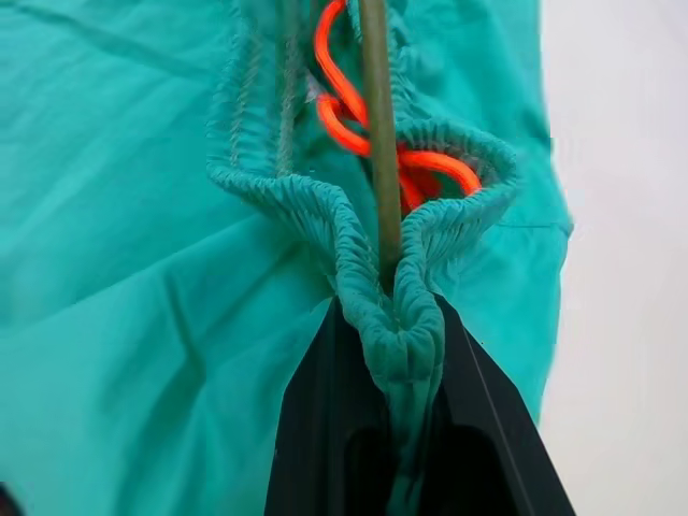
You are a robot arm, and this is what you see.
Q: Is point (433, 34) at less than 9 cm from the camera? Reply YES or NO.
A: NO.
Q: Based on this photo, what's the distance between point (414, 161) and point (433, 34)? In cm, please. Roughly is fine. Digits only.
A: 9
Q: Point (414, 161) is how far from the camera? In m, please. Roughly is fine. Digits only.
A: 0.10
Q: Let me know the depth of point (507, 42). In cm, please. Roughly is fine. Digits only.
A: 17
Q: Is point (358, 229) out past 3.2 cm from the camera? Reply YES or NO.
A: YES.
